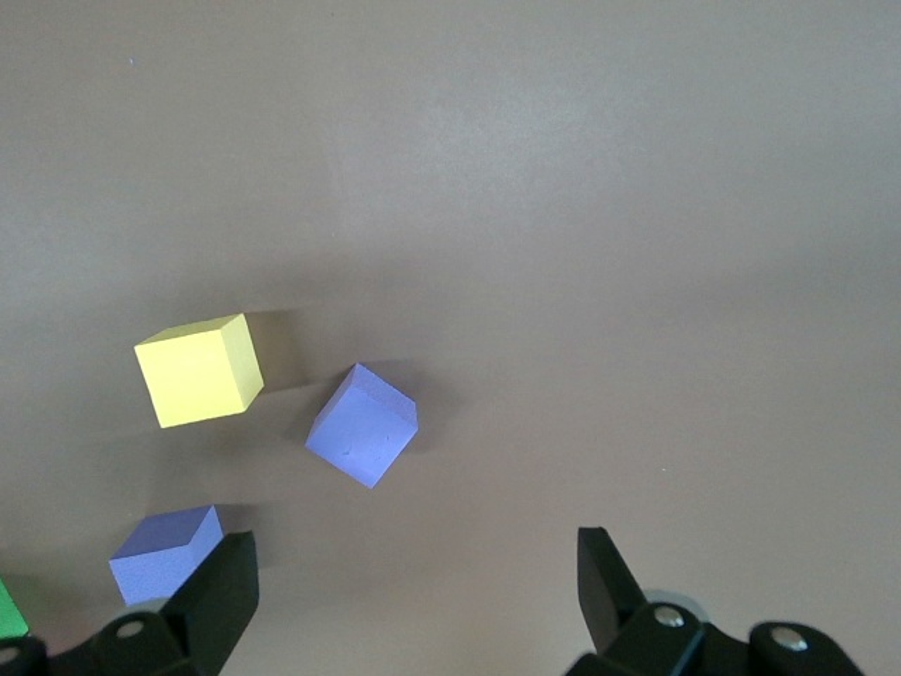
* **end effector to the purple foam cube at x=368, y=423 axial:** 232 millimeters.
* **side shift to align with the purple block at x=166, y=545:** 206 millimeters to the left.
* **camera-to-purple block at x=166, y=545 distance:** 413 millimeters.
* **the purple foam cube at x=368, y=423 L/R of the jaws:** Left.
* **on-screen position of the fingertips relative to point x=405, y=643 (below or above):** Above.
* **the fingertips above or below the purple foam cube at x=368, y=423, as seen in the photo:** Below.
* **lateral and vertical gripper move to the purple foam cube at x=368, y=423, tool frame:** 49 millimeters to the left and 28 millimeters down.
